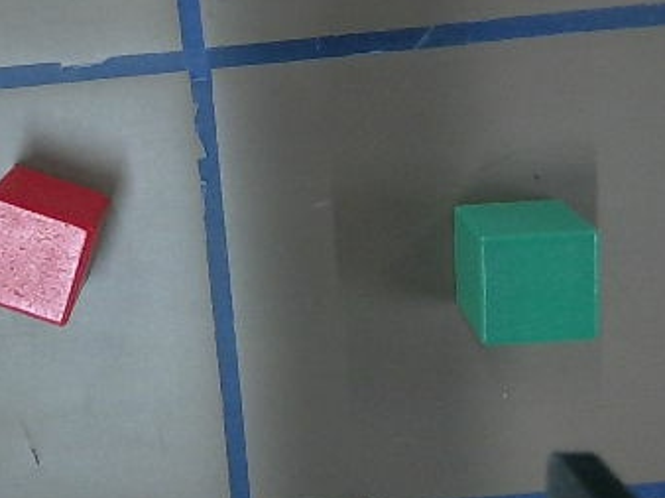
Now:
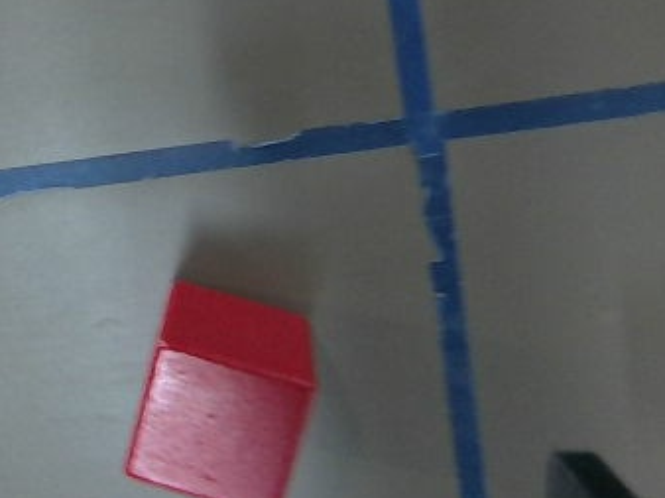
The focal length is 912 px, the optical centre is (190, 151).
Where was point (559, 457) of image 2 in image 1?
on the gripper
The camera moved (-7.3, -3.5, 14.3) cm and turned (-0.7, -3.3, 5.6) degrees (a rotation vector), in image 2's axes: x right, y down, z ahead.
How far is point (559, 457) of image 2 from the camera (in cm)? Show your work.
Match in image 1: it moves with the camera, so can't triangulate
Depth by eye ≈ 14.2 cm
